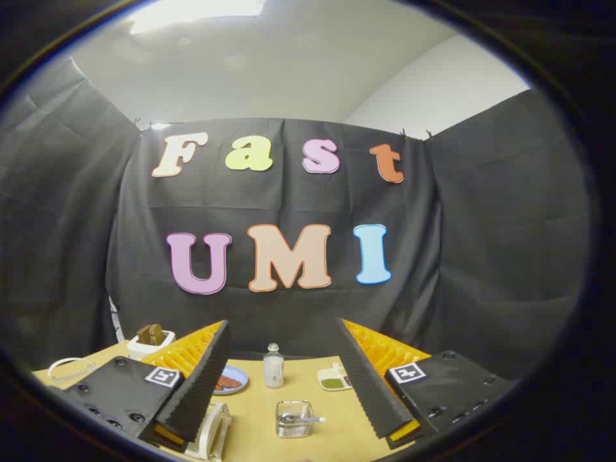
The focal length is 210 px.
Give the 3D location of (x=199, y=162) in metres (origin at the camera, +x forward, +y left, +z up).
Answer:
(0.991, 0.579, 0.439)

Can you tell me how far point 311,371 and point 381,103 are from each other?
2.762 m

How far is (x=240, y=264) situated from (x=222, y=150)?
0.724 m

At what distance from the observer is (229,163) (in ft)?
3.354

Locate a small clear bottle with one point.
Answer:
(273,366)

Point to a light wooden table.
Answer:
(256, 444)

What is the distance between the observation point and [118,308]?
70.6cm

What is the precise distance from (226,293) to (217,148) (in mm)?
884

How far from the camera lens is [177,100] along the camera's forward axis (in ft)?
5.616

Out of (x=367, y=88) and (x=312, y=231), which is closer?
(x=312, y=231)

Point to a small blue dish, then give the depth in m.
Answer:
[230, 380], 0.499 m

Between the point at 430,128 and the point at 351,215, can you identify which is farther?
the point at 430,128

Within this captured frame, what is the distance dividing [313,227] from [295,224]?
0.283ft

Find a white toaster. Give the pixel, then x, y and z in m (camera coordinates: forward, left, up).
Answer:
(141,350), at (0.362, 0.465, -0.392)

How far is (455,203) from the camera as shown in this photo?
3.327ft

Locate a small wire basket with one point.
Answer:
(293, 419)

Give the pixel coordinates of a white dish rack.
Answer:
[214, 433]

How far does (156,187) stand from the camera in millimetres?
908

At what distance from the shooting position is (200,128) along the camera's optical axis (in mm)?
1053

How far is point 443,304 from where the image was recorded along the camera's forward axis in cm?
91.4

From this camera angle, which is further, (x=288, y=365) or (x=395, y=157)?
(x=395, y=157)

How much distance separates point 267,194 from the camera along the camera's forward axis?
3.307 ft

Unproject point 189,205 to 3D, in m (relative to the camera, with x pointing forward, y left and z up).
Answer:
(0.921, 0.576, 0.149)
